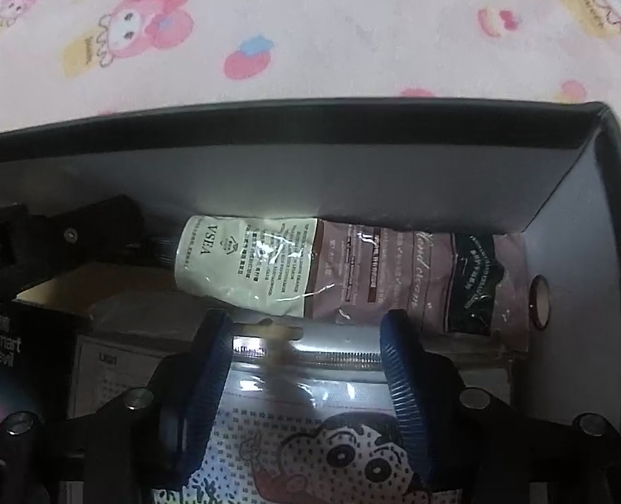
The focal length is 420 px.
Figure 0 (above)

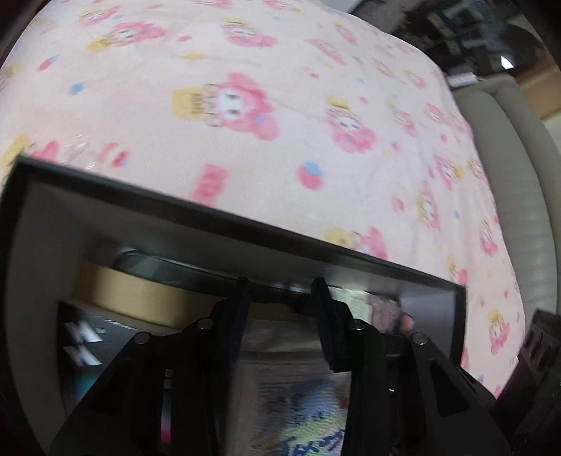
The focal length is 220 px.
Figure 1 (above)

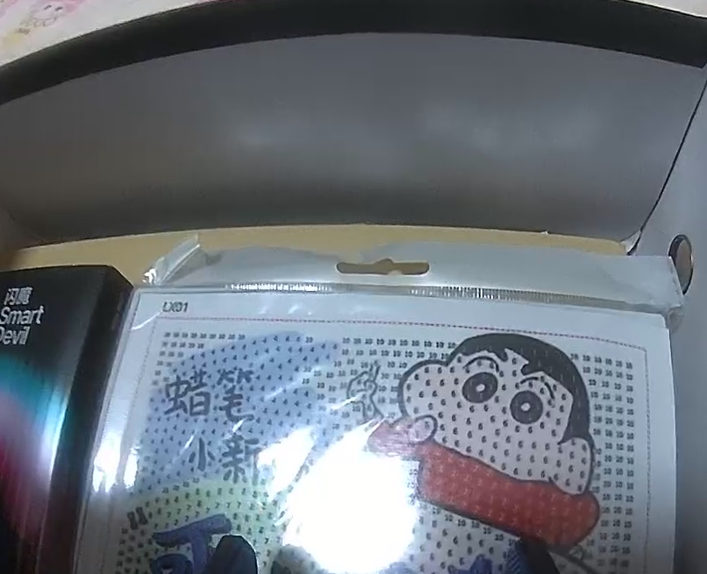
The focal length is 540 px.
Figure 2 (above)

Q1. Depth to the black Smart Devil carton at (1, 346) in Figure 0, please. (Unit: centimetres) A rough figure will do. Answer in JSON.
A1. {"result_cm": 16}

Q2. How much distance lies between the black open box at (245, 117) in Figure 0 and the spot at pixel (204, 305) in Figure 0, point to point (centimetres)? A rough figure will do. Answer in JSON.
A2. {"result_cm": 9}

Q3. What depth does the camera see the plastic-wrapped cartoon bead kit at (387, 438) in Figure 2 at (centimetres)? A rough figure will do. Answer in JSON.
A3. {"result_cm": 14}

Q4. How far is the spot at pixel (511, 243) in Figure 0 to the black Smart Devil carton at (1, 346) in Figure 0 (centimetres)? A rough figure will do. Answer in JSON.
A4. {"result_cm": 23}

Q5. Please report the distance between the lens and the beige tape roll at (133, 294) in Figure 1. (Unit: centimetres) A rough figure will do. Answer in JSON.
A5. {"result_cm": 10}

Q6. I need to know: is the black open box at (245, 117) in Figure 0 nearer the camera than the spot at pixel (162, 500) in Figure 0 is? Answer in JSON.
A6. {"result": true}

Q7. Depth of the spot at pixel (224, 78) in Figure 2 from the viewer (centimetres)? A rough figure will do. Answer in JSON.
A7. {"result_cm": 16}

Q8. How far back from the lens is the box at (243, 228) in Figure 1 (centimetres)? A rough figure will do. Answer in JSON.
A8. {"result_cm": 6}

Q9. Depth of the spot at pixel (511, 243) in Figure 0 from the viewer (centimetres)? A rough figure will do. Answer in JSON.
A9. {"result_cm": 14}

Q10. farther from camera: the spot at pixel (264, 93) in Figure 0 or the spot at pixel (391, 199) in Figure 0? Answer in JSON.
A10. {"result": "spot at pixel (264, 93) in Figure 0"}

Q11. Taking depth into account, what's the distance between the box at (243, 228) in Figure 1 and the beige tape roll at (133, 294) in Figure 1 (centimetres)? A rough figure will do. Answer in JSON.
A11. {"result_cm": 9}

